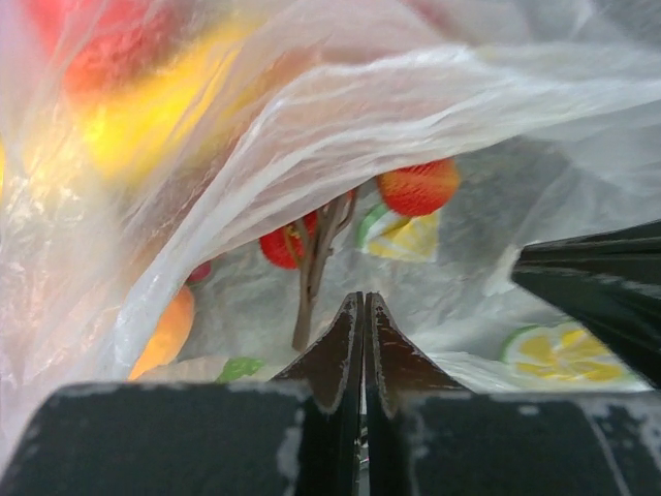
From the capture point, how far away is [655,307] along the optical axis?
4.59 inches

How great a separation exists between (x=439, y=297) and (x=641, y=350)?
0.13 metres

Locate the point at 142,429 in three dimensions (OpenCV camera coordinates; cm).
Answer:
(-1.3, 1.3, 3.3)

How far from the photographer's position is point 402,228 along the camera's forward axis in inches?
10.08

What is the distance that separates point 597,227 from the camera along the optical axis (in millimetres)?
252

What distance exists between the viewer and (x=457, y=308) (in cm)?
26.6

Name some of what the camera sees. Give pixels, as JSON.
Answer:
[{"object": "dark stem", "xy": [313, 279]}]

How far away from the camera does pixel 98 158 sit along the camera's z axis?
17.1cm

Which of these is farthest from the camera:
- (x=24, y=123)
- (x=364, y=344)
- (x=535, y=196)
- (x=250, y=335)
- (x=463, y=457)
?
(x=250, y=335)

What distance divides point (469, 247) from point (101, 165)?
0.19 m

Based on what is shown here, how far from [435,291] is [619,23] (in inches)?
7.29

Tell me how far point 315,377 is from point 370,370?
0.45 inches

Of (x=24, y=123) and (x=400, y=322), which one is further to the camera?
(x=400, y=322)

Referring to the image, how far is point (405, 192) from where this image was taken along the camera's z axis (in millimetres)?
196

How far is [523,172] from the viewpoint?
25.1cm

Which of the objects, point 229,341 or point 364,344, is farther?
point 229,341

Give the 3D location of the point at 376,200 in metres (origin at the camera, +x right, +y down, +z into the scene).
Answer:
(0.027, -0.027, 0.260)

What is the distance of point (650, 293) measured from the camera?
112 millimetres
